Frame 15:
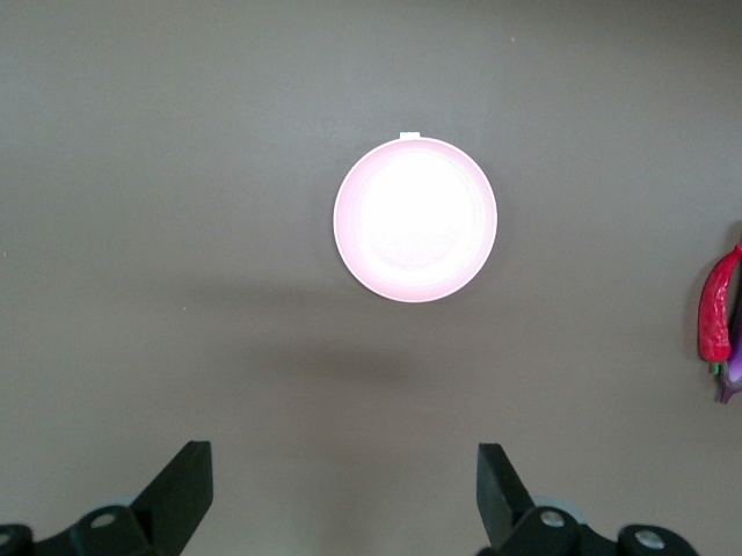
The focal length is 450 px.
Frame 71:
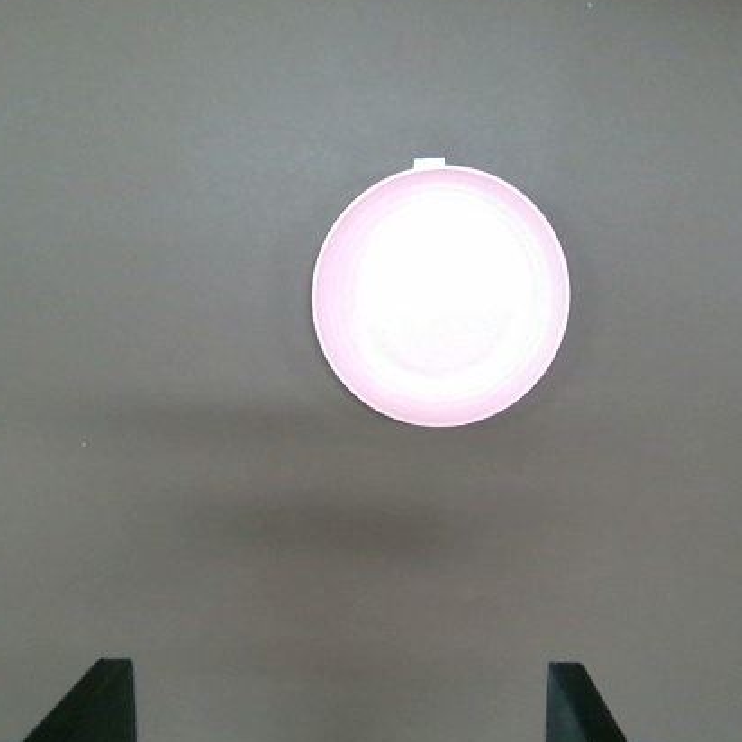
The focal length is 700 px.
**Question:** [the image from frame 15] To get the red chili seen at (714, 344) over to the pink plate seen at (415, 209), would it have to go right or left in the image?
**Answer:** Left

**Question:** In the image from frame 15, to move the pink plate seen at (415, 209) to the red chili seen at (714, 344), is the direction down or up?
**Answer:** Down

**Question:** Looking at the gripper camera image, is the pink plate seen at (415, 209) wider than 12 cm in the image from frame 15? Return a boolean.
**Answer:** True

